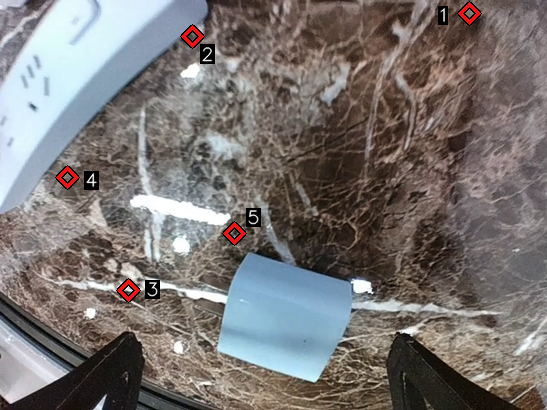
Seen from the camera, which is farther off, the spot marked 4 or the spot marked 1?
The spot marked 4.
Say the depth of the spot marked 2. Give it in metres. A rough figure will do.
About 0.10 m.
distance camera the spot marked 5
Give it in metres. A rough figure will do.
About 0.12 m.
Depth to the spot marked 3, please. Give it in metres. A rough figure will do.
About 0.14 m.
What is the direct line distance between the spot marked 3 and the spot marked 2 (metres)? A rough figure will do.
About 0.13 m.
